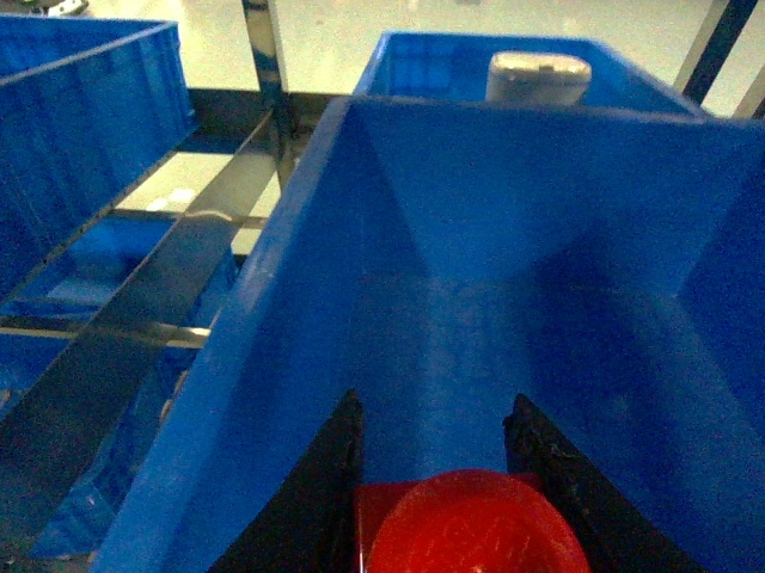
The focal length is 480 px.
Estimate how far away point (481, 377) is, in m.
0.38
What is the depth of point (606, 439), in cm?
34.5
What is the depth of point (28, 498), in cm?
29.6
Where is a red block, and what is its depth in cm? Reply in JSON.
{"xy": [472, 525], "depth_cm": 6.1}
